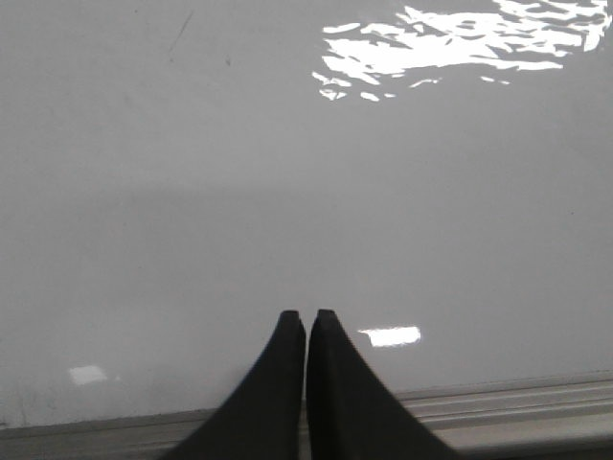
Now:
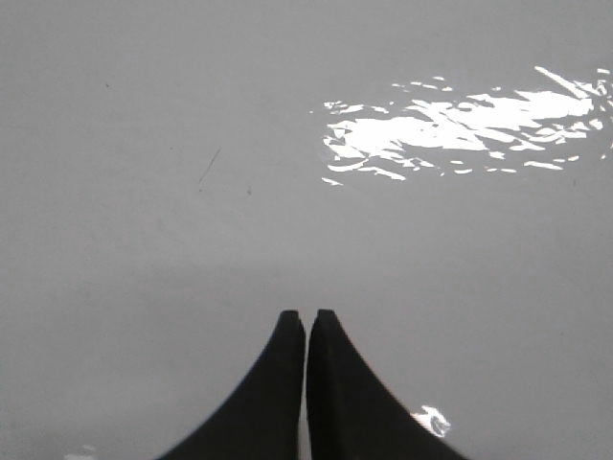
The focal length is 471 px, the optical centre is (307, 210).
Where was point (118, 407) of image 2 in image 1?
[92, 293]
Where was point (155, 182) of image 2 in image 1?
[120, 51]
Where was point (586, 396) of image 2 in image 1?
[592, 278]
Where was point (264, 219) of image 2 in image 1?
[246, 95]
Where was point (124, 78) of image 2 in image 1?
out of view
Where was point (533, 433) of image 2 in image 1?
[532, 316]
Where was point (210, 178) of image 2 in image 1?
[182, 47]
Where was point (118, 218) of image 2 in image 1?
[80, 92]
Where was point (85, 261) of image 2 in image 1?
[47, 140]
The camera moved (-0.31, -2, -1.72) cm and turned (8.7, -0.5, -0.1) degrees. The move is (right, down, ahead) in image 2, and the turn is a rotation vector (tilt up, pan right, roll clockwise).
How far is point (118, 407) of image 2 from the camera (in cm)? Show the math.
In image 1: (92, 293)
Lens distortion: small
Without the rotation = (92, 293) rotated by (-8.7, 0.5, 0.1) degrees = (88, 368)
Shift in y = 368 − 407 = -39 px
Pixels from centre = 368 − 210 = 158 px
Depth = (focal length × move down − pixels from centre × move ahead) / shift = (471 × (-2) − 158 × (-1.72)) / (-39) = (-942 − (-271.76)) / (-39) = -670.24 / (-39) = 17.2 cm
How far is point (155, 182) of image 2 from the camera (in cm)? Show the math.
In image 1: (120, 51)
Lens distortion: small
Without the rotation = (120, 51) rotated by (-8.7, 0.5, 0.1) degrees = (132, 127)
Shift in y = 127 − 182 = -55 px
Pixels from centre = 127 − 210 = -83 px
Depth = (focal length × move down − pixels from centre × move ahead) / shift = (471 × (-2) − (-83) × (-1.72)) / (-55) = (-942 − 142.76) / (-55) = -1084.76 / (-55) = 19.7 cm
